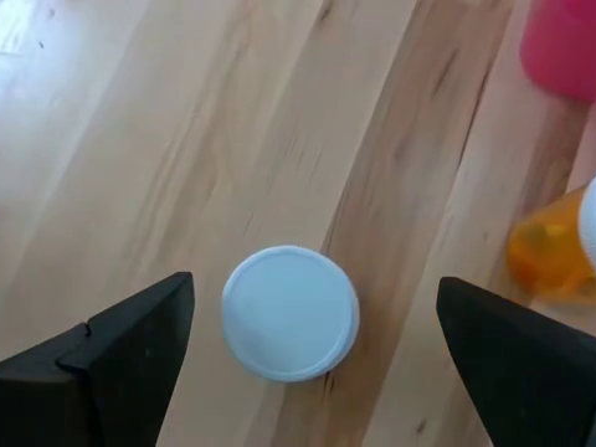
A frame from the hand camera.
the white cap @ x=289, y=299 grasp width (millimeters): 36
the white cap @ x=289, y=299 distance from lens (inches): 4.2
